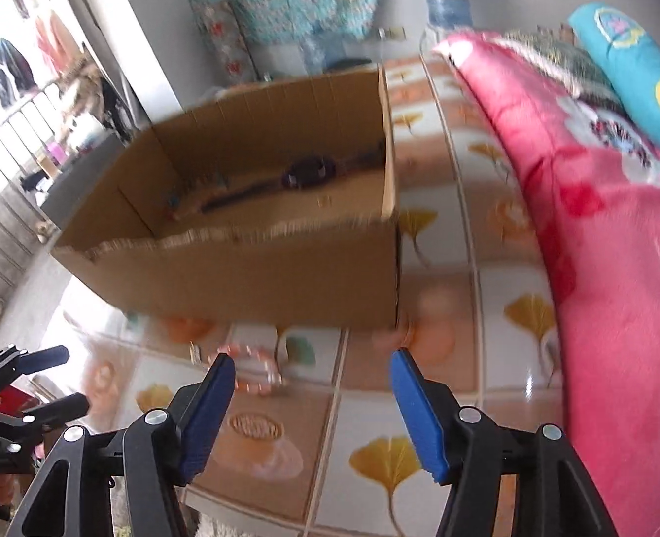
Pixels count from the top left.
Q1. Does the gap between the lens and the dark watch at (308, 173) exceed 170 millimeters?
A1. yes

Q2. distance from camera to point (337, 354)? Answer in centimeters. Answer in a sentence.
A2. The camera sees point (337, 354) at a depth of 21.5 centimeters.

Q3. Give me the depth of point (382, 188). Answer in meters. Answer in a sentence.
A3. From where the picture was taken, point (382, 188) is about 0.308 meters away.

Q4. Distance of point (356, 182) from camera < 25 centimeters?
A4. no

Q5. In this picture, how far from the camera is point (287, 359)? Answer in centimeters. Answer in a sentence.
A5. The distance between the lens and point (287, 359) is 22.0 centimeters.

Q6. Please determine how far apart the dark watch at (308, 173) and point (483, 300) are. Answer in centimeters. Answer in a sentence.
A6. Taking depth into account, the dark watch at (308, 173) and point (483, 300) are 22.2 centimeters apart.

